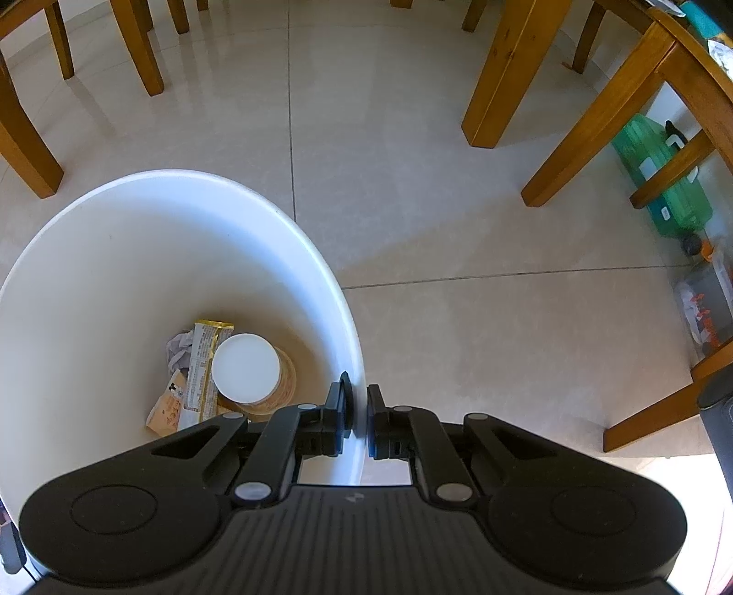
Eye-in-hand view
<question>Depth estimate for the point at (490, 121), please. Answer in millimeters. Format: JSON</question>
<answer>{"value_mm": 386}</answer>
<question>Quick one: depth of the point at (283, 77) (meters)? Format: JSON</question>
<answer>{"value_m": 0.431}</answer>
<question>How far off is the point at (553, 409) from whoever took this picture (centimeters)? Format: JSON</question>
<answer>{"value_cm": 33.3}</answer>
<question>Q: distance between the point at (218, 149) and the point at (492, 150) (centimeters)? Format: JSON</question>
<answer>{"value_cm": 38.0}</answer>
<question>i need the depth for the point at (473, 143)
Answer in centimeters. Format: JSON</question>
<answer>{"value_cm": 42.1}</answer>
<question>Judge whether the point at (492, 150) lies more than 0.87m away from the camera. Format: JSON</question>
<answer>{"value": false}</answer>
